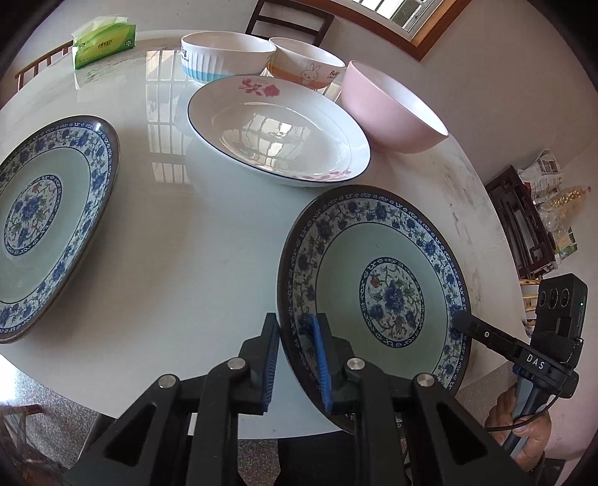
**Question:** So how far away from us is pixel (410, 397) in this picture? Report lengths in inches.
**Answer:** 2.4 in

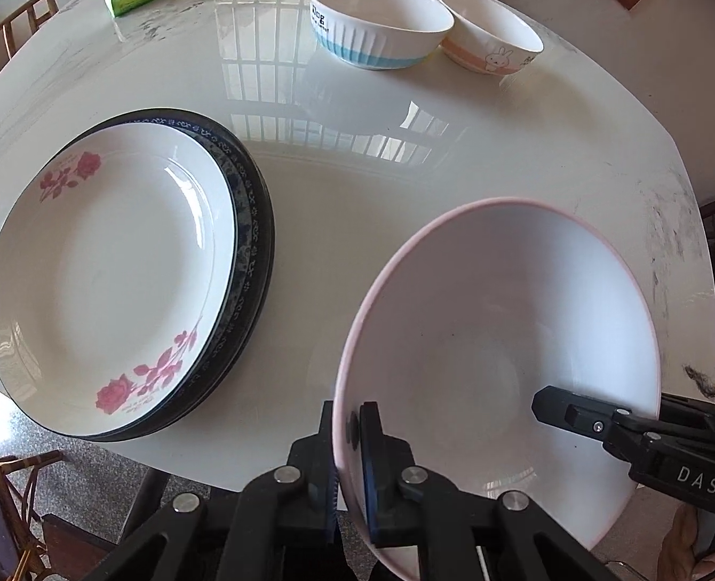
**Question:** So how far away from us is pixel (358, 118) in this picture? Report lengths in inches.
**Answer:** 8.4 in

